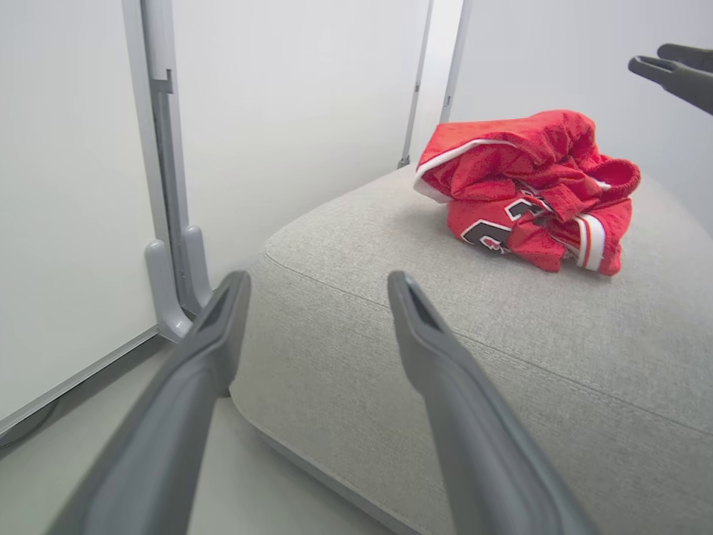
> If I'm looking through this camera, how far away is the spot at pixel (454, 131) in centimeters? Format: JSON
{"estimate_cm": 39.9}
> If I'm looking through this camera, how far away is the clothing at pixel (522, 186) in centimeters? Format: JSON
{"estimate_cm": 35.3}
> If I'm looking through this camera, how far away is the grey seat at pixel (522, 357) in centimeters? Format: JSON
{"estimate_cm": 28.5}
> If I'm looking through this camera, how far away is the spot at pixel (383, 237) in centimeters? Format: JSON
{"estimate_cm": 40.0}
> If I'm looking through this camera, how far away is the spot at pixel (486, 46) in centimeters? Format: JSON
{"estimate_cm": 122.4}
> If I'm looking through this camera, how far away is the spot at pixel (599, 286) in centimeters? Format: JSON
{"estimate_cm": 33.5}
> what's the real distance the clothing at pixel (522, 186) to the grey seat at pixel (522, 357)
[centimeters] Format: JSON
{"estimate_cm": 16.4}
